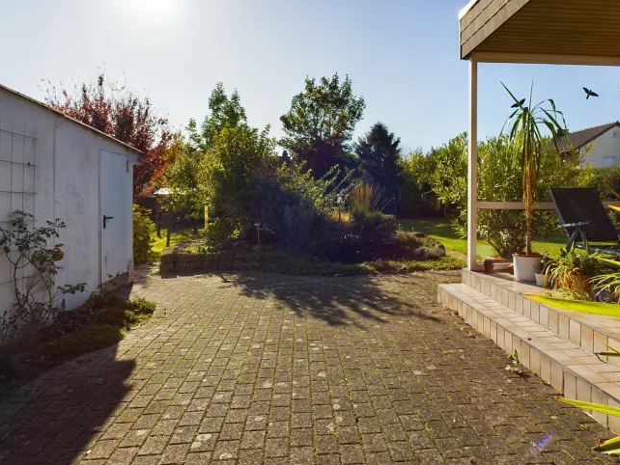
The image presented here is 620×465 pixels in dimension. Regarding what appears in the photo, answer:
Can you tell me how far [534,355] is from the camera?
11.2ft

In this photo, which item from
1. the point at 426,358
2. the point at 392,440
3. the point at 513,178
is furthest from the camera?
the point at 513,178

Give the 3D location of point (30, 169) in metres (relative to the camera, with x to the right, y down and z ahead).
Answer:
(-2.63, -0.60, 4.54)

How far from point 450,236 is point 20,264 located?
39.8ft

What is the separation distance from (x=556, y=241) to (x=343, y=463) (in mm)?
8492

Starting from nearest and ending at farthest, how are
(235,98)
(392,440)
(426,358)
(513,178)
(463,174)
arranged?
(392,440)
(426,358)
(513,178)
(463,174)
(235,98)

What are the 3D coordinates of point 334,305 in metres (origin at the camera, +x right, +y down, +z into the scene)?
(0.32, 0.92, 5.91)

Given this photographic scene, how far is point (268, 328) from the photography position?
486cm

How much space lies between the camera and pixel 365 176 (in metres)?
24.3

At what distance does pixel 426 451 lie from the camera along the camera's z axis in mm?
2402

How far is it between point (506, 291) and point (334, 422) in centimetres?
272

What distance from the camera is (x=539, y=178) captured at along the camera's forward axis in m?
6.29

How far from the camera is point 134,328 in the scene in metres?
4.98

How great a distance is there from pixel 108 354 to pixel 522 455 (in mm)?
3343

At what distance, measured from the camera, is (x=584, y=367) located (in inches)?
117

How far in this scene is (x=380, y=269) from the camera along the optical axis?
8.70m

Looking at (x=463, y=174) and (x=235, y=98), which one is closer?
(x=463, y=174)

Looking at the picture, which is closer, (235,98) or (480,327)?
(480,327)

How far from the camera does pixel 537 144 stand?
5.15 metres

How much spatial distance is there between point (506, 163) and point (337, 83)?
23697mm

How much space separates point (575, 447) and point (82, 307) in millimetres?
5225

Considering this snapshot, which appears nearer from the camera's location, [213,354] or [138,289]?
[213,354]

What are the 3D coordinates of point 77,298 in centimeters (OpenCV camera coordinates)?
(-272, 77, 569)
